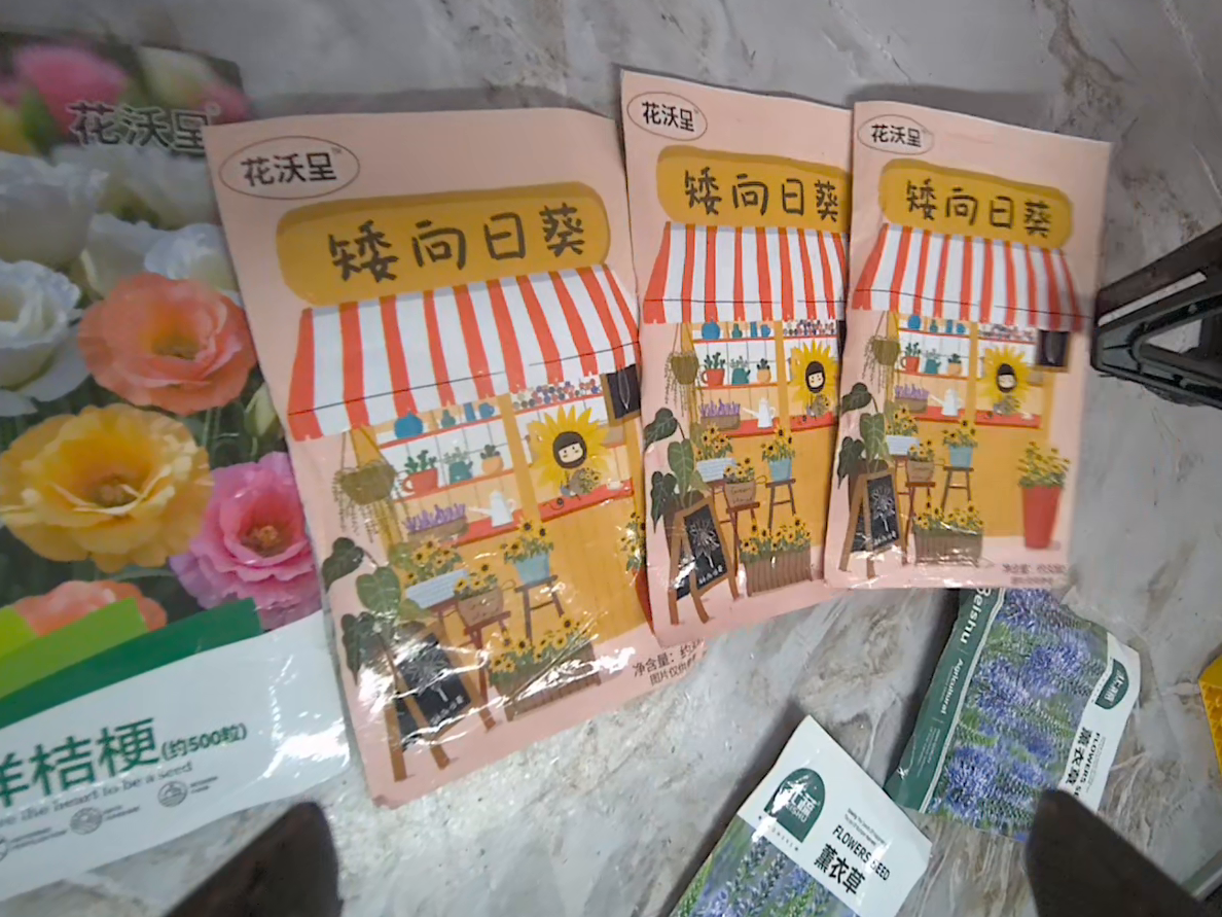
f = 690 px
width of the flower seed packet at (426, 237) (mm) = 97
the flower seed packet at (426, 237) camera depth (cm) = 19
